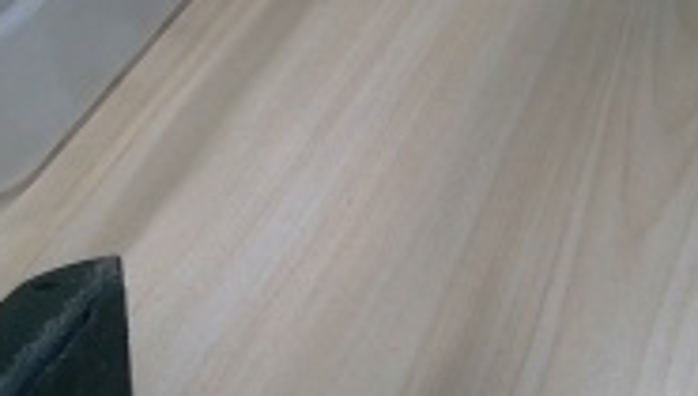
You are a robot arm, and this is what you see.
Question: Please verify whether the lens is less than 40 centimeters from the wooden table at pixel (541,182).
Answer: yes

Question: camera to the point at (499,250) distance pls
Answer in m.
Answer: 0.191 meters

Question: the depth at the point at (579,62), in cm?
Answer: 23.4 centimeters

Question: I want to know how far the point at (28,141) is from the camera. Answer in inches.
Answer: 6.9 inches

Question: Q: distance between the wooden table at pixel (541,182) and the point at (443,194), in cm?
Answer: 2.6 centimeters

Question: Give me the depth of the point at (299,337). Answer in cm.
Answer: 17.2 centimeters

